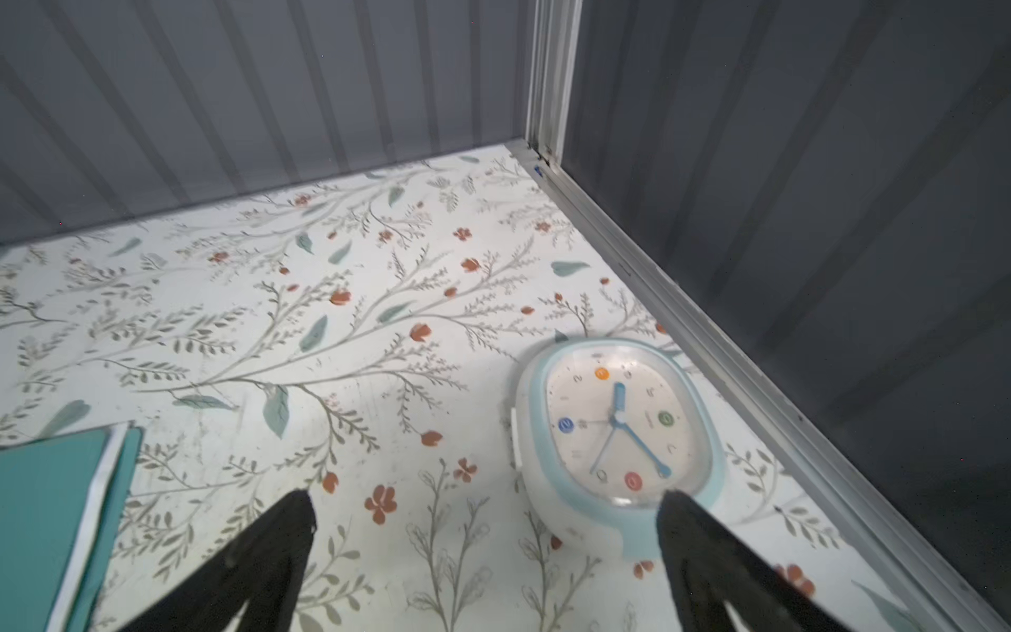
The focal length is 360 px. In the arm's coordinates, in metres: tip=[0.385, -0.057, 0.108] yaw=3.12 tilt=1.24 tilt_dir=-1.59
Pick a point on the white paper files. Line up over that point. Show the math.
White paper files: at (93, 503)
Going straight down, the gripper lands at: (484, 580)
Gap right in the picture ≈ -0.201 m
Gap up in the picture ≈ 0.031 m
Picture right, in the arm's axes = (cos(yaw), sin(yaw)) = (cos(3.12), sin(3.12)) = (-1.000, 0.022)
Picture up, in the arm's axes = (-sin(yaw), cos(yaw)) = (-0.022, -1.000)
Move = gap right × picture right + gap up × picture up = -0.201 × (-1.000, 0.022) + 0.031 × (-0.022, -1.000) = (0.200, -0.035) m
New position = tip + move = (0.385, -0.057) + (0.200, -0.035) = (0.585, -0.092) m
Distance to move = √(0.200² + (-0.035)²) = 0.203 m
Already lined up (within 0.02 m)? 0.203 ≥ 0.02, so no
